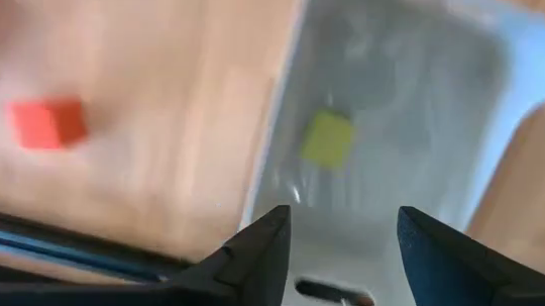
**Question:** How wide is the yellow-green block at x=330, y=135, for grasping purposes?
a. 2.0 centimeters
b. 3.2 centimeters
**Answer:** b

